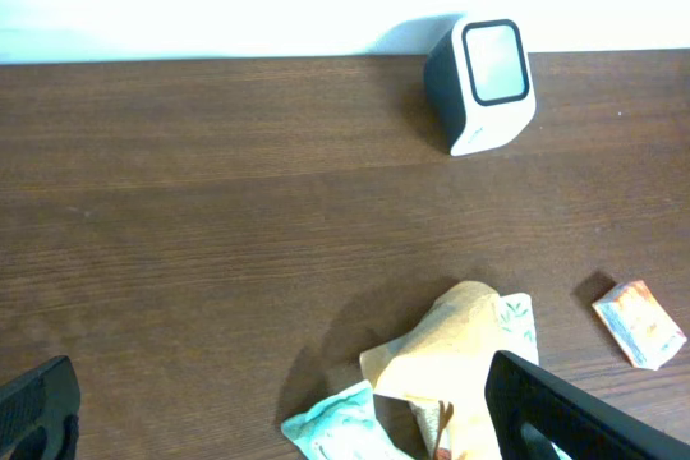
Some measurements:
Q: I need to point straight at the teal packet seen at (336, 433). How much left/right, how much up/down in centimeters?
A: 4.1 right, 21.5 down
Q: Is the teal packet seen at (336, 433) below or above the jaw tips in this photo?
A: below
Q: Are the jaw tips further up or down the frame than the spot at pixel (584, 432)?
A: up
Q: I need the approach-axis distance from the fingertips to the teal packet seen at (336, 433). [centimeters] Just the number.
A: 15.2
